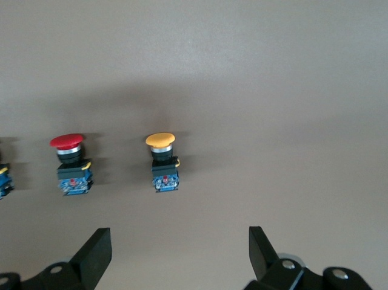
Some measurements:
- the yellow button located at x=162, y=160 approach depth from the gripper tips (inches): 6.3
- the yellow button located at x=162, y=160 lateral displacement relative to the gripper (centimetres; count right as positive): -3.2
